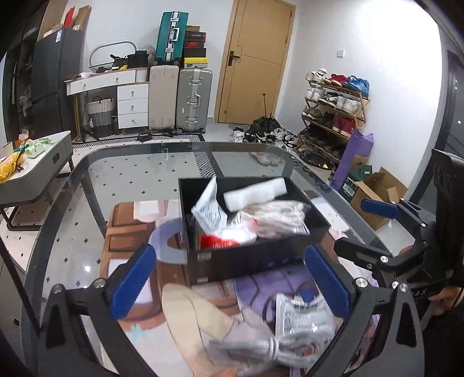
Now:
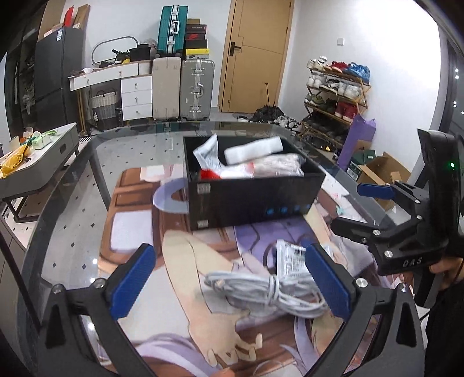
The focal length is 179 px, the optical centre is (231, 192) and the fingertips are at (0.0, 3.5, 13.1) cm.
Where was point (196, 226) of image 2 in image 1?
[196, 282]
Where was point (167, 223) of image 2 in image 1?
[164, 275]
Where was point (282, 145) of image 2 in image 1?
[286, 187]
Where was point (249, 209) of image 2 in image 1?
[249, 264]
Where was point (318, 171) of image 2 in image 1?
[324, 223]
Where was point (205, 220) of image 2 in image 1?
[205, 277]
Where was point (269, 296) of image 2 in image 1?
[268, 356]
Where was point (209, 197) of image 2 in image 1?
[209, 262]
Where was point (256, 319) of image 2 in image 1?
[256, 369]
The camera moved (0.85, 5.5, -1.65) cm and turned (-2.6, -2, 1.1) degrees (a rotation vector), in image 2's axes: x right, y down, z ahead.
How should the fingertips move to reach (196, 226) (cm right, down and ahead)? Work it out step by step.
Same point in image 1: (196, 282)
Lens distortion: too large to triangulate
Depth ~ 20.6 cm
Right of the camera = (x - centre x) * depth / focal length = (196 - 231) * 20.6 / 179 = -4.0 cm
Down from the camera = (y - centre y) * depth / focal length = (226 - 192) * 20.6 / 179 = 3.9 cm
From the fingertips = (right, down, depth) - fingertips = (-4.0, 3.9, 20.6) - (0.0, 3.5, 13.1) = (-4.0, 0.4, 7.5) cm
Between the fingers? no
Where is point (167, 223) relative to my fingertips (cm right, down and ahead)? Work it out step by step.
Same point in image 1: (164, 275)
Lens distortion: too large to triangulate
Depth ~ 21.4 cm
Right of the camera ~ -8.1 cm
Down from the camera ~ 3.9 cm
From the fingertips = (right, down, depth) - fingertips = (-8.1, 3.9, 21.4) - (0.0, 3.5, 13.1) = (-8.1, 0.4, 8.3) cm
Between the fingers? no
